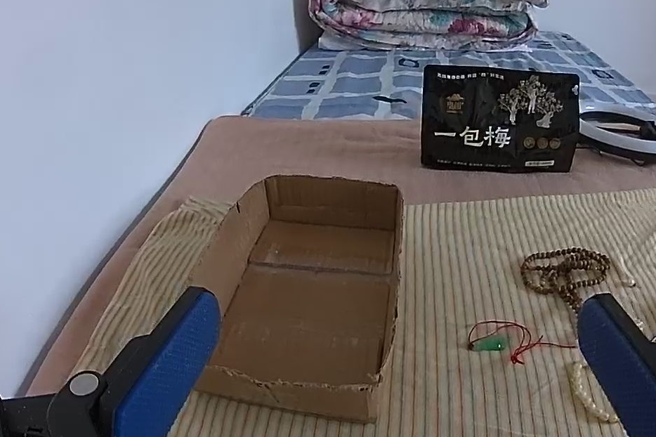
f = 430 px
Do you know how wide the black snack bag is? Tell me briefly.
Probably around 0.151 m.
What's the range from the camera to the black snack bag? Tell me briefly.
Estimated at 0.613 m.
Please tell me the depth of the cardboard box as seen from the camera. Tell me briefly.
Around 0.411 m.
